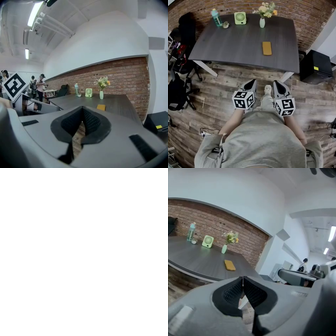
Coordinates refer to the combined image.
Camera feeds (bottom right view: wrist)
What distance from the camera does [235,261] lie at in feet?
1.997

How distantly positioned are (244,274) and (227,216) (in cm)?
101.6

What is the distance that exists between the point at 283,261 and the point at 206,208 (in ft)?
8.904

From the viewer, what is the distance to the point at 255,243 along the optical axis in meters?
1.227

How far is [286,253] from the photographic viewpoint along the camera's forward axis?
75.76 inches

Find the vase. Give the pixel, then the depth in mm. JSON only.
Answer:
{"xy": [224, 249], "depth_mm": 661}

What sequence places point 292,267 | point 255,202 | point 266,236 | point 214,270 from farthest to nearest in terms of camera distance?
point 292,267, point 266,236, point 255,202, point 214,270

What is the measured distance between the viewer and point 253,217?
922 mm

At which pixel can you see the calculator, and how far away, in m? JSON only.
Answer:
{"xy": [230, 265], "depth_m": 0.429}

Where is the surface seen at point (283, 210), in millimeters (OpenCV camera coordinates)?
(926, -1157, 1207)

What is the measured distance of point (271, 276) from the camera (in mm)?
1670

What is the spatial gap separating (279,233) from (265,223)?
1.307ft

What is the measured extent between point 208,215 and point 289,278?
1265 mm

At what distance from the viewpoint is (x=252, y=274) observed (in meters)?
0.499

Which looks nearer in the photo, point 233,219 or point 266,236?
point 233,219

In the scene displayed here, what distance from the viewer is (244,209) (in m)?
0.807

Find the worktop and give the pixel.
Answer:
[185, 256]

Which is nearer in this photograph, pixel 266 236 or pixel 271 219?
pixel 271 219

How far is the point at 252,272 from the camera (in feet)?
1.775

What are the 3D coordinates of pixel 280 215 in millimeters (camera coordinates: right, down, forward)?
(737, -881, 1118)
